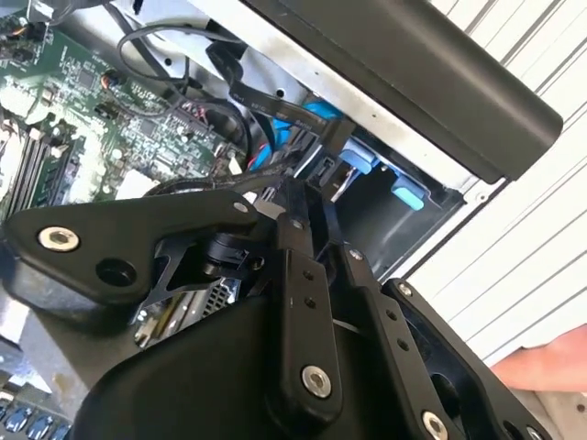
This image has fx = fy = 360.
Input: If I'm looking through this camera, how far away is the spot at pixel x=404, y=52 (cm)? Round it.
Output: 14 cm
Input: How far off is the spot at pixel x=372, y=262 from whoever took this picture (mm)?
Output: 218 mm
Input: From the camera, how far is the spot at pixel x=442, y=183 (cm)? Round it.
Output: 16 cm
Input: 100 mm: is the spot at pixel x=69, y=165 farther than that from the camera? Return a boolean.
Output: True
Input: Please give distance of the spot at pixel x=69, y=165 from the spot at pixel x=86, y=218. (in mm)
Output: 306 mm
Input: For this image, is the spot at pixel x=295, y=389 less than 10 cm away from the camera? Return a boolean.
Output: True
